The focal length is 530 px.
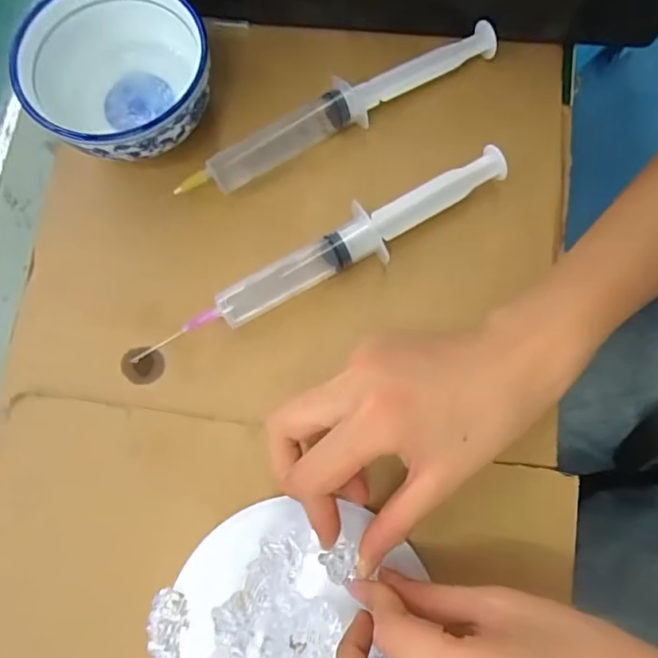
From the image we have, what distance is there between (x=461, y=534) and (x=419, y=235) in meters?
0.163

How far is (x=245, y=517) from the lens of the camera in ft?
0.859

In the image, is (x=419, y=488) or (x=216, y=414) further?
(x=216, y=414)

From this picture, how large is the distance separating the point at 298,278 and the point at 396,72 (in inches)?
5.58

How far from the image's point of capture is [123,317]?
305 millimetres

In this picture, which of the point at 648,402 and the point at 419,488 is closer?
the point at 419,488

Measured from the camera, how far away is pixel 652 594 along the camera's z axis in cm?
33.0

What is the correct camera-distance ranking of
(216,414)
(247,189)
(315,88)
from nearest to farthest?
1. (216,414)
2. (247,189)
3. (315,88)

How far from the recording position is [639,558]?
1.111ft

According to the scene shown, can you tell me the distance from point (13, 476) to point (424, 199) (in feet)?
0.869

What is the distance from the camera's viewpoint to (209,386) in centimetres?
28.9

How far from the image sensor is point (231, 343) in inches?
11.62

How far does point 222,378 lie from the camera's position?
29.0cm

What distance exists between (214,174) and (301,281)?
8.1 centimetres

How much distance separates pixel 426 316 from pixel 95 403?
183 millimetres

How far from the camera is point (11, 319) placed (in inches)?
12.29

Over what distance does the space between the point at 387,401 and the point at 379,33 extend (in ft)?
0.870

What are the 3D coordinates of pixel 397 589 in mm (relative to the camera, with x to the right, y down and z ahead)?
(30, 115, 227)

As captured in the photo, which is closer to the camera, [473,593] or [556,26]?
[473,593]

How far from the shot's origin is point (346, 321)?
0.948 feet

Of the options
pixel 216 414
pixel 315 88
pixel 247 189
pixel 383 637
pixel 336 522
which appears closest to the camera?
pixel 383 637

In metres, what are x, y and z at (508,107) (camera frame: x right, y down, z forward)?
(0.111, -0.136, 0.335)

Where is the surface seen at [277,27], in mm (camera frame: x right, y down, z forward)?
(-33, -194, 361)
